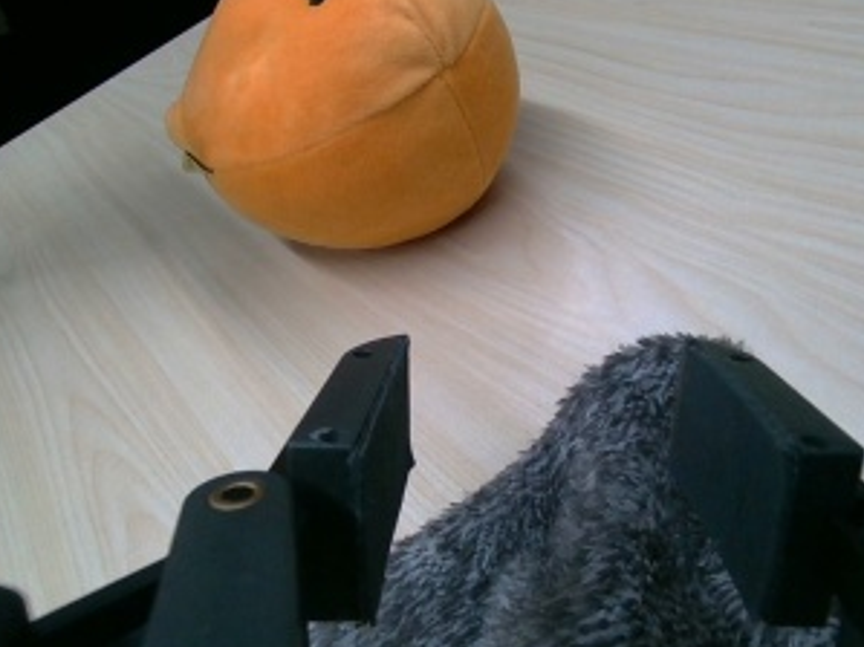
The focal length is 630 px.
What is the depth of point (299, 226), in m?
0.24
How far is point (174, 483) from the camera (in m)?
0.23
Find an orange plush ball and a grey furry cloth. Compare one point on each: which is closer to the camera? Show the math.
Orange plush ball: pixel (345, 111), depth ≈ 20.3 cm
Grey furry cloth: pixel (562, 584), depth ≈ 11.7 cm
Comparison: 11.7 < 20.3
Answer: grey furry cloth
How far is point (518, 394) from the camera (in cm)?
20.7
